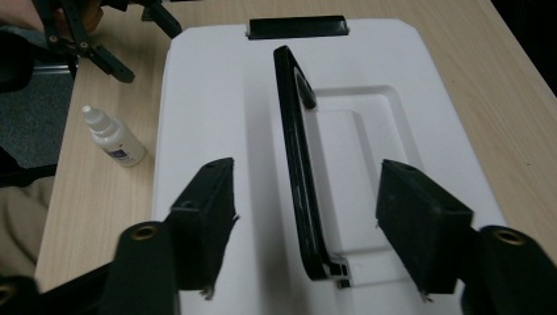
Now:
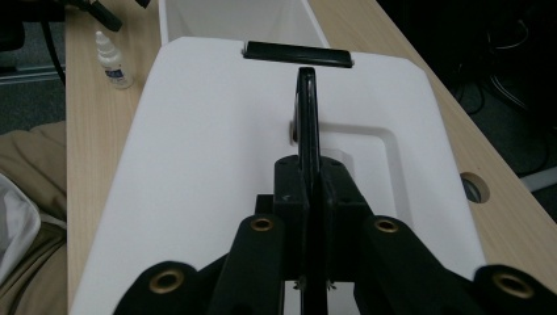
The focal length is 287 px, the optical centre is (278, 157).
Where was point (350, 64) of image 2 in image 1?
moved
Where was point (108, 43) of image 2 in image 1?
[102, 121]
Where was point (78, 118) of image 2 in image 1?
[63, 210]
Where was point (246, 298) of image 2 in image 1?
on the gripper
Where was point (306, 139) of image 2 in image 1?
moved
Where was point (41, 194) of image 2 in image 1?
hidden
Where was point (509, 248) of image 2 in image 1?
out of view
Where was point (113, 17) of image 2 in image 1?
[122, 68]
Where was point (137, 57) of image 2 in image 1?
[157, 114]
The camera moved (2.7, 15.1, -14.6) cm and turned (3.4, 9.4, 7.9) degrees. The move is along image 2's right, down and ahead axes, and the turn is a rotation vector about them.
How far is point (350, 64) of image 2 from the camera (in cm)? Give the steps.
Match in image 1: it moved, so can't triangulate
Estimated depth ≈ 18.5 cm
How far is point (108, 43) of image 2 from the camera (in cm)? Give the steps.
Match in image 1: (102, 121)
Lens distortion: small
Corrected for the turn = (102, 121) rotated by (-3.4, -9.4, -7.9) degrees = (27, 166)
Disparity in y = 166 − 43 = 123 px
Pixels from centre = 166 − 157 = 9 px
Depth = (focal length × move down − pixels from centre × move ahead) / disparity = (287 × 15.1 − 9 × (-14.6)) / 123 = (4333.7 − (-131.4)) / 123 = 4465.1 / 123 = 36.3 cm
